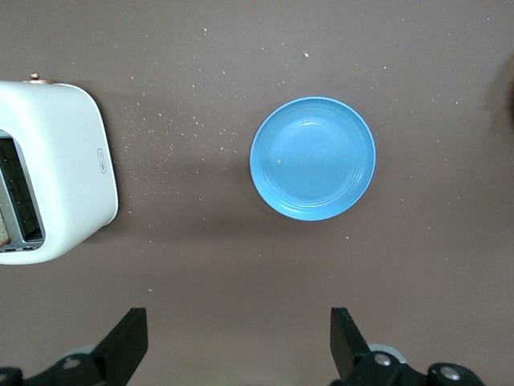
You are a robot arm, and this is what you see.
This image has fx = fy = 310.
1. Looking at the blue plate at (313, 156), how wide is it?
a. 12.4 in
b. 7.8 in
b
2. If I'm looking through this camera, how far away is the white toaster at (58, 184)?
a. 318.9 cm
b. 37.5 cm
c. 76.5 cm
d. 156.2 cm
b
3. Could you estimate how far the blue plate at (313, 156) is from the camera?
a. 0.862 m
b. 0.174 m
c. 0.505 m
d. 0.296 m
c
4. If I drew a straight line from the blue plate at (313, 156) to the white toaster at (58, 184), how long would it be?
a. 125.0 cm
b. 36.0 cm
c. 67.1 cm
b
